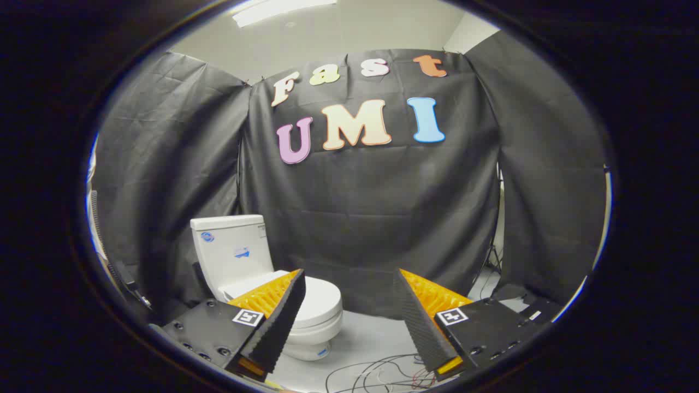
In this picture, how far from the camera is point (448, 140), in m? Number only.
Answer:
0.712
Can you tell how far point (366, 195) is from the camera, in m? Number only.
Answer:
0.856
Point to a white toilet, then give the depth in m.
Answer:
(256, 273), 0.612m
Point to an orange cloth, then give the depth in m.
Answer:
No orange cloth in this image.
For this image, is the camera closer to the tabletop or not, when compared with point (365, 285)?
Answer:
Not visible.
